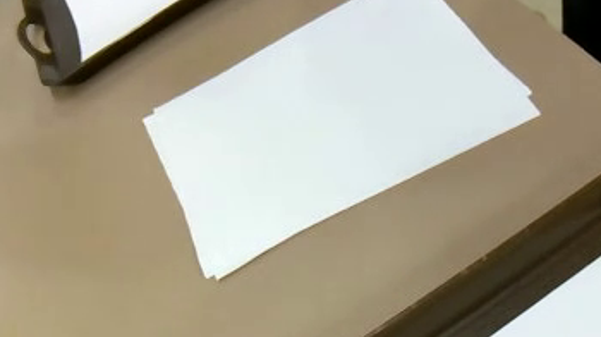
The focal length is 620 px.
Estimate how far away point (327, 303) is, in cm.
43.8
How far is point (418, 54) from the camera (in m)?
0.53
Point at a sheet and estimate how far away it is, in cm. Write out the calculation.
Pixel: (385, 86)
Edge pixels: (178, 194), (477, 41)
Span in the image = √((477 − 178)² + (194 − 41)²) = 336 px
Actual span ≈ 29.5 cm
Distance from the camera = focal length × actual span ÷ span in the image = 620 × 29.5 ÷ 336 = 54.4 cm
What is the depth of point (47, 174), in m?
0.57
